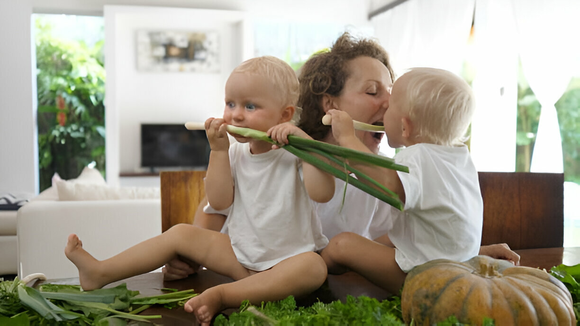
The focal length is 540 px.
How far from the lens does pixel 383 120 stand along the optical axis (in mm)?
1284

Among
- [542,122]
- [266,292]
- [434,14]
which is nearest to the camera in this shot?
[266,292]

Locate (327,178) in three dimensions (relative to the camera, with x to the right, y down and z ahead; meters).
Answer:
(0.08, 0.03, 1.09)

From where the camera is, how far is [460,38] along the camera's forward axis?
530cm

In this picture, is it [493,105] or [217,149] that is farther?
[493,105]

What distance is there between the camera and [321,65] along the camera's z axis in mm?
1487

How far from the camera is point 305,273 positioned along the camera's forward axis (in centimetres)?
105

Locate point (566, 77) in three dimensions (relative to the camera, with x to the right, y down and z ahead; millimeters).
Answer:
(2145, -663, 4191)

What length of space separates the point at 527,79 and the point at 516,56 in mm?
245

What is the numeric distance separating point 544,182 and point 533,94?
10.7 feet

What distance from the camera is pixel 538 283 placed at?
82 centimetres

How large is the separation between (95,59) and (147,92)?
915mm

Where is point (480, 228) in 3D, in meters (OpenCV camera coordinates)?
(0.39, 0.13, 1.11)

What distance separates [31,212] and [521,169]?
160 inches

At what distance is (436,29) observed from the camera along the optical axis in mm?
5691

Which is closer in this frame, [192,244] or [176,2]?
[192,244]

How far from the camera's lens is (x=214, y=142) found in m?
1.15

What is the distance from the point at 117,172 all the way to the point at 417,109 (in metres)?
6.64

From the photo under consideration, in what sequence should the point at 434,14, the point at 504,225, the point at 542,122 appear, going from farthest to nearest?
the point at 434,14, the point at 542,122, the point at 504,225

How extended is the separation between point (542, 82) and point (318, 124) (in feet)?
11.4

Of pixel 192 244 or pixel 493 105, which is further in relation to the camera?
pixel 493 105

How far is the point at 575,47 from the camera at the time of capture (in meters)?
4.14

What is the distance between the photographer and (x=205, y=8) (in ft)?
24.3
